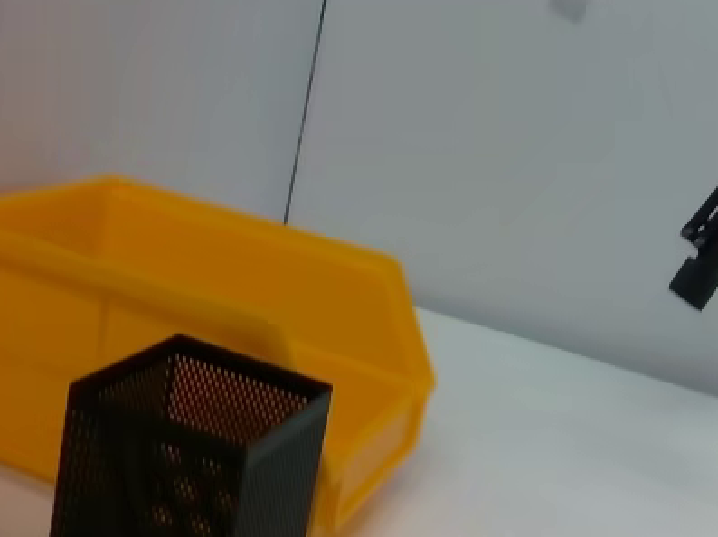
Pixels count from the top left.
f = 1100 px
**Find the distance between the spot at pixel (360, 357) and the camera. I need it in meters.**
0.585

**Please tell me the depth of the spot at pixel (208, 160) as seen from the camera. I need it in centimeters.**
78.6

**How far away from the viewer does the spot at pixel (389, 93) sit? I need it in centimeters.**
89.9

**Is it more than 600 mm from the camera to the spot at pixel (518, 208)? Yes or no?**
yes

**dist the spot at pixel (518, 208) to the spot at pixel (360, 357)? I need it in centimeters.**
34.1

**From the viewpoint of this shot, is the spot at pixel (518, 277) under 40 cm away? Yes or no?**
no

